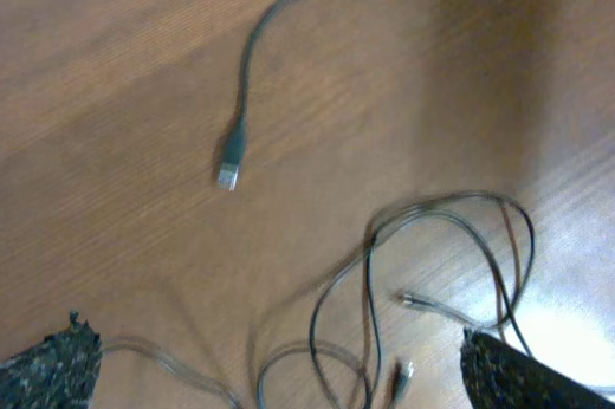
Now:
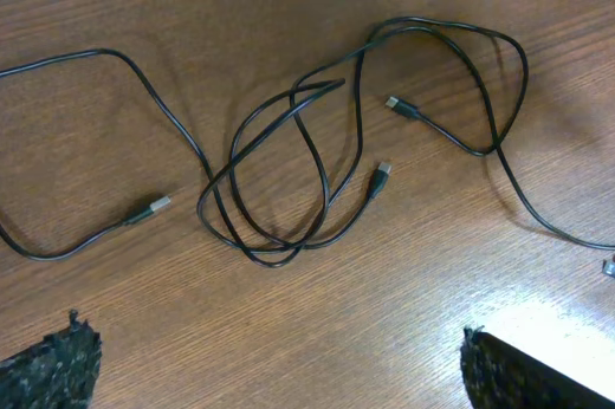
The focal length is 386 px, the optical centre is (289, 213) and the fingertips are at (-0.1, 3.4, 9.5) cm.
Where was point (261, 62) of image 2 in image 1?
[272, 286]
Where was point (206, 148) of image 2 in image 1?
[234, 388]
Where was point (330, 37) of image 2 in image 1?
[335, 243]
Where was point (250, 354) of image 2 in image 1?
out of view
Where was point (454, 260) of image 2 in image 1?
out of view
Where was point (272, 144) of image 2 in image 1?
[295, 373]
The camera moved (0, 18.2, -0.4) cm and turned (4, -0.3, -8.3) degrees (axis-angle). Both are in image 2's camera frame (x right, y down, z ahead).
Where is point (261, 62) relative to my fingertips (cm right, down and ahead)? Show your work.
Match in image 1: (272, 286)
Lens distortion: small
Corrected for the turn = (272, 286) rotated by (-4, 0.3, 8.3) degrees = (261, 311)
Parallax in y = 311 - 62 = 249 px
Pixels from centre = 311 - 213 = 98 px
Depth = (focal length * move down - pixels from centre * move ahead) / parallax = (386 * 18.2 - 98 * (-0.4)) / 249 = (7025.2 - (-39.2)) / 249 = 7064.4 / 249 = 28.4 cm
Right of the camera = (x - centre x) * depth / focal length = (261 - 289) * 28.4 / 386 = -2.1 cm
Down from the camera = (y - centre y) * depth / focal length = (62 - 213) * 28.4 / 386 = -11.1 cm
Offset = (right, down, depth) - fingertips = (-2.1, -11.1, 28.4) - (-0.1, 3.4, 9.5) = (-2.0, -14.5, 18.9) cm
Between the fingers? no
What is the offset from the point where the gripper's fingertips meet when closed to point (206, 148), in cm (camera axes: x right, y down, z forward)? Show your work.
Match in image 1: (234, 388)
Lens distortion: small
Corrected for the turn = (234, 388) rotated by (-4, 0.3, 8.3) degrees = (207, 411)
Parallax in y = 411 - 148 = 263 px
Pixels from centre = 411 - 213 = 198 px
Depth = (focal length * move down - pixels from centre * move ahead) / parallax = (386 * 18.2 - 198 * (-0.4)) / 263 = (7025.2 - (-79.2)) / 263 = 7104.4 / 263 = 27.0 cm
Right of the camera = (x - centre x) * depth / focal length = (206 - 289) * 27.0 / 386 = -5.8 cm
Down from the camera = (y - centre y) * depth / focal length = (148 - 213) * 27.0 / 386 = -4.5 cm
Offset = (right, down, depth) - fingertips = (-5.8, -4.5, 27.0) - (-0.1, 3.4, 9.5) = (-5.7, -7.9, 17.5) cm
Between the fingers? no
